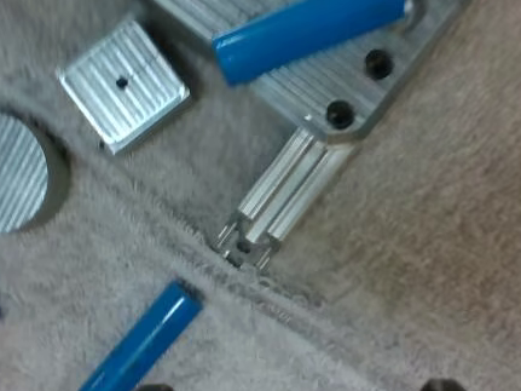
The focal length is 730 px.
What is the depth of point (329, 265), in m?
0.33
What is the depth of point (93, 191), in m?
0.33
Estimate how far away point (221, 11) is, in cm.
26.1
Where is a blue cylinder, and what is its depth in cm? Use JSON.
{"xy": [364, 4], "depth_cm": 24.5}
